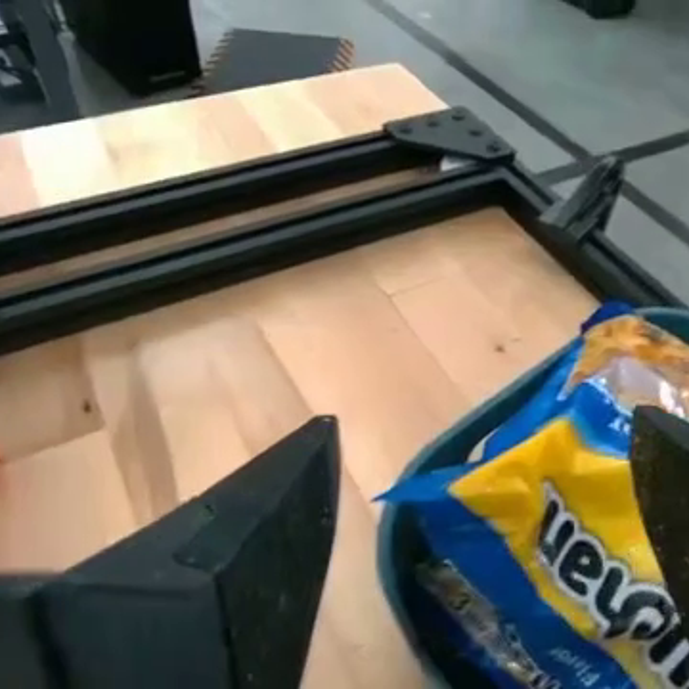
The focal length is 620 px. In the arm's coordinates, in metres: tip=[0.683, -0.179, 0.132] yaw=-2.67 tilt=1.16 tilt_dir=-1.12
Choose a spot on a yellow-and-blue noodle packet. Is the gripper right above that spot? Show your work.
Yellow-and-blue noodle packet: pixel (575, 546)
Spot straight below the gripper: (449, 589)
Offset right in the image ≈ 0.026 m
Offset up in the image ≈ 0.002 m
Image right, in the arm's axes = (cos(yaw), sin(yaw)) = (cos(-2.67), sin(-2.67)) = (-0.891, -0.454)
Image up, in the arm's axes = (-sin(yaw), cos(yaw)) = (0.454, -0.891)
Move = offset right * image right + offset up * image up = 0.026 * (-0.891, -0.454) + 0.002 * (0.454, -0.891) = (-0.022, -0.014) m
New position = tip + move = (0.683, -0.179) + (-0.022, -0.014) = (0.661, -0.193) m
Distance to move = sqrt((-0.022)^2 + (-0.014)^2) = 0.026 m
Lined up (within 0.02 m)? 0.026 >= 0.02, so no
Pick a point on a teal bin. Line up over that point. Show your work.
Teal bin: pixel (469, 444)
Spot straight below the gripper: (449, 589)
Offset right in the image ≈ 0.006 m
Offset up in the image ≈ 0.041 m
Image right, in the arm's axes = (cos(yaw), sin(yaw)) = (cos(-2.67), sin(-2.67)) = (-0.891, -0.454)
Image up, in the arm's axes = (-sin(yaw), cos(yaw)) = (0.454, -0.891)
Move = offset right * image right + offset up * image up = 0.006 * (-0.891, -0.454) + 0.041 * (0.454, -0.891) = (0.013, -0.039) m
New position = tip + move = (0.683, -0.179) + (0.013, -0.039) = (0.696, -0.218) m
Distance to move = sqrt(0.013^2 + (-0.039)^2) = 0.041 m
Already lined up (within 0.02 m)? 0.041 >= 0.02, so no
